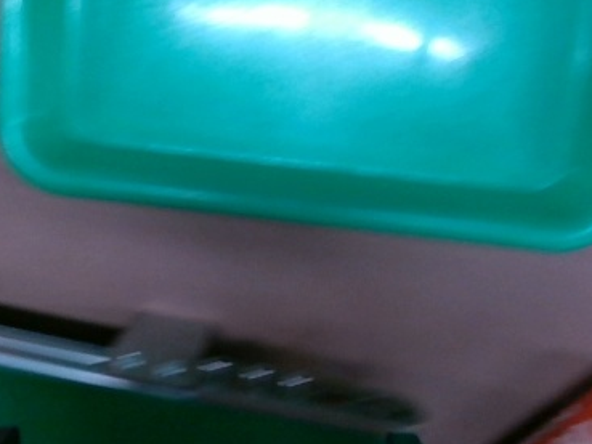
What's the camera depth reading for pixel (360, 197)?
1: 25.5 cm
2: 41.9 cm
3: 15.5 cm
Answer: 1
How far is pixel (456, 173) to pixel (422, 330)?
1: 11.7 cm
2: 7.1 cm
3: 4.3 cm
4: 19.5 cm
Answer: 2
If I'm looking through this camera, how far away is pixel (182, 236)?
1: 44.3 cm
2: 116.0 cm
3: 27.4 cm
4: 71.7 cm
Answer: 3
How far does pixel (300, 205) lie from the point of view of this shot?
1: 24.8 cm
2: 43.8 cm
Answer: 1
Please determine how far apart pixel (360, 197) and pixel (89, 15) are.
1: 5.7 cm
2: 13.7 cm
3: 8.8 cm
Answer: 2
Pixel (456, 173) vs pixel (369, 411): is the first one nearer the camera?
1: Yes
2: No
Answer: 2
